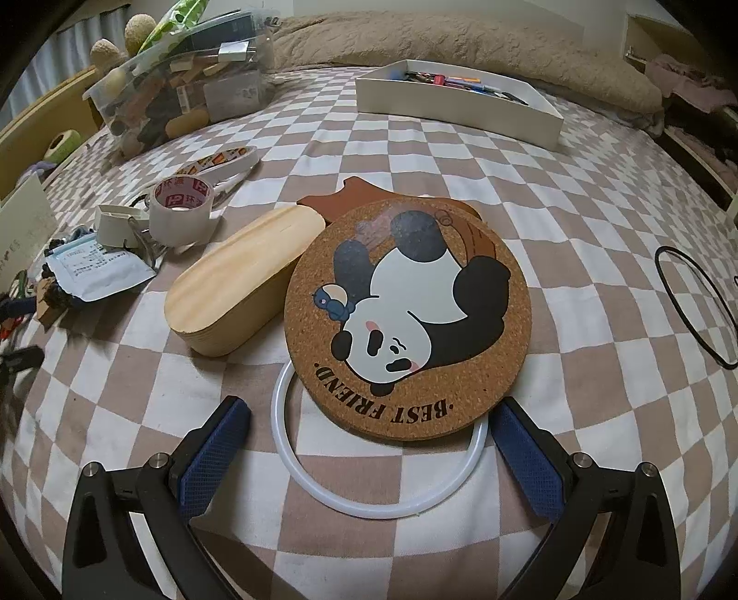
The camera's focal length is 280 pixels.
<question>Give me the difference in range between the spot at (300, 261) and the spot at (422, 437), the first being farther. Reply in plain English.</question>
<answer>Depth difference is 1 inch.</answer>
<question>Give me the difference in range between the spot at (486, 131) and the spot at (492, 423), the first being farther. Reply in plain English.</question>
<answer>Depth difference is 7 inches.</answer>
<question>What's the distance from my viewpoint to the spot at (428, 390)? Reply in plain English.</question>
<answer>The spot at (428, 390) sits about 4 inches away.</answer>
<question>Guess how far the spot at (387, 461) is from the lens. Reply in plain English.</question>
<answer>Roughly 4 inches.</answer>
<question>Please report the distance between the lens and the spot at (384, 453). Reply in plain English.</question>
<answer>Its depth is about 4 inches.</answer>
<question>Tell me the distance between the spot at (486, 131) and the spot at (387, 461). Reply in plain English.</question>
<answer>They're about 14 inches apart.</answer>
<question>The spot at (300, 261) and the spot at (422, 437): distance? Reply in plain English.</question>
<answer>3 inches or so.</answer>
